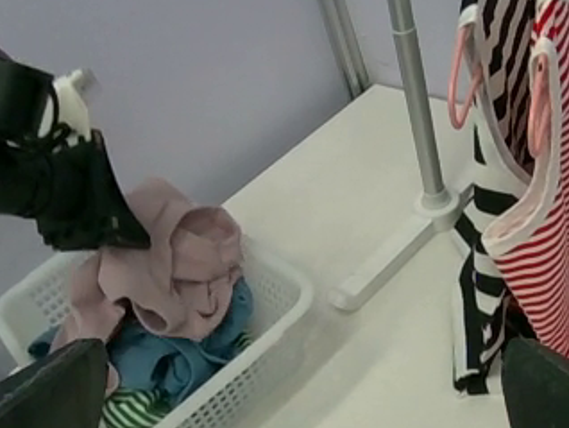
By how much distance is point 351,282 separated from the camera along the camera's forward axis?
789mm

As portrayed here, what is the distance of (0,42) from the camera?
2.697 feet

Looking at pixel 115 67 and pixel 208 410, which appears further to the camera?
pixel 115 67

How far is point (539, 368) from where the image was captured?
0.12m

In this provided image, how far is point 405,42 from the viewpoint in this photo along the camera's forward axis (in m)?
0.70

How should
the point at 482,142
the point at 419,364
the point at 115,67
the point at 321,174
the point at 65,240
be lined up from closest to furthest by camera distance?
the point at 482,142
the point at 65,240
the point at 419,364
the point at 115,67
the point at 321,174

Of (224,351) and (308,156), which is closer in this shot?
(224,351)

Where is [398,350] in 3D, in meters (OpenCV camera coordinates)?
(0.118, 0.142, 0.718)

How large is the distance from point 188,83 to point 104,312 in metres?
0.41

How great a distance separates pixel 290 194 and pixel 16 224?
1.189 feet

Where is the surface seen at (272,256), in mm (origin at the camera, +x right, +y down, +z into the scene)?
(-12, 45, 733)

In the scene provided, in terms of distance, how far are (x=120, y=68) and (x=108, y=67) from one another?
1.7 cm

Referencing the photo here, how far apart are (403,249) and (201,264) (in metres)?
0.24

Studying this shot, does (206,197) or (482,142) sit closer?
(482,142)

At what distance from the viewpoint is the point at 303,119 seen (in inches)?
45.09

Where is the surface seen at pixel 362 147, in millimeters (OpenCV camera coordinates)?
(113, -95, 1023)

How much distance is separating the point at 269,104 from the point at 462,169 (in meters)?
0.33

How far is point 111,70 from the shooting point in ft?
3.00

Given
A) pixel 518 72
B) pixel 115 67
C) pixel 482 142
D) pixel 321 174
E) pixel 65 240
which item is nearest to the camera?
pixel 482 142

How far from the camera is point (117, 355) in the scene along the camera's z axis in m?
0.69

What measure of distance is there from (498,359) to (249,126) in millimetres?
577

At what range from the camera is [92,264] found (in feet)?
2.31

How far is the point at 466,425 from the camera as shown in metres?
0.62
